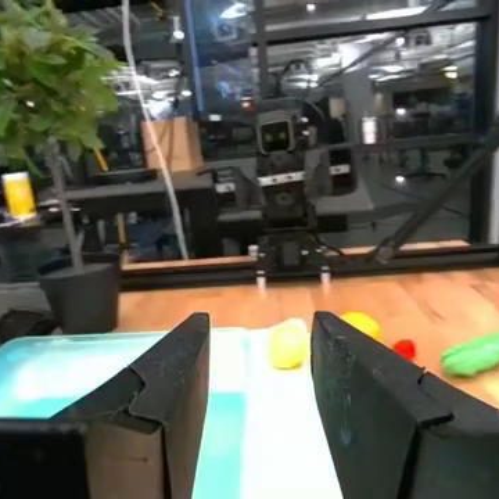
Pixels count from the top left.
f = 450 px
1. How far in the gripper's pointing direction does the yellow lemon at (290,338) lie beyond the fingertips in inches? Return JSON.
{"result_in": 12.8}
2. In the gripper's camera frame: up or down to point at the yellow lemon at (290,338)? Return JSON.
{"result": "down"}
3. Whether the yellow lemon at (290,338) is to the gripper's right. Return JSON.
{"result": true}
